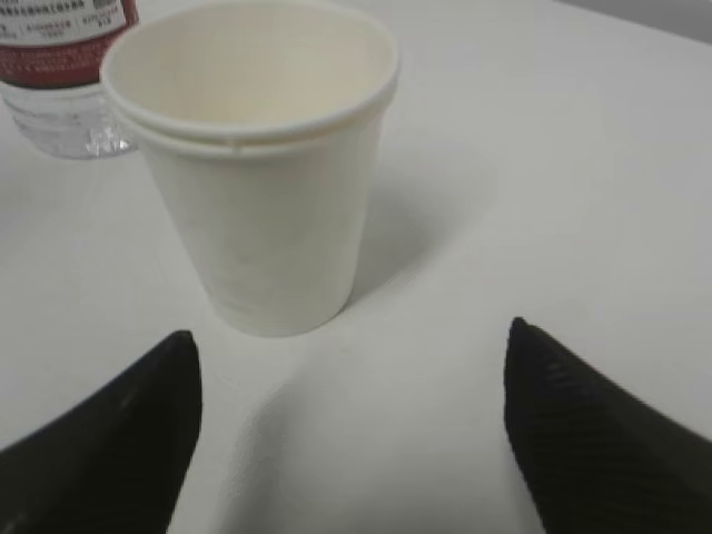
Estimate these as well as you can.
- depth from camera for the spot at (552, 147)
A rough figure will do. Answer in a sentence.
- The distance from the camera to the spot at (552, 147) is 11 inches.
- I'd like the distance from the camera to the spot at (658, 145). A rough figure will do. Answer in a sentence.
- The spot at (658, 145) is at a depth of 11 inches.
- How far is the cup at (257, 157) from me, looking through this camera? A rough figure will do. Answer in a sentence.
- The estimated depth of the cup at (257, 157) from the camera is 5 inches.
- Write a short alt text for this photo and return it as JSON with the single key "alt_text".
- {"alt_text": "A plain white cup stands on a white surface beside a partly visible labelled bottle, with two dark gripper fingers in the foreground."}
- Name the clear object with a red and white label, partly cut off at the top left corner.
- A clear plastic bottle
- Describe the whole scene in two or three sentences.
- A plain white, open-topped cup stands upright on a smooth white surface, casting a soft shadow. Behind it at the top left is the lower part of a clear bottle with a red and white label. Two dark, blurry gripper fingers reach in from the bottom corners, and the right side of the surface is empty.
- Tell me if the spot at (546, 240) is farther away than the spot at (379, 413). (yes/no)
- Yes
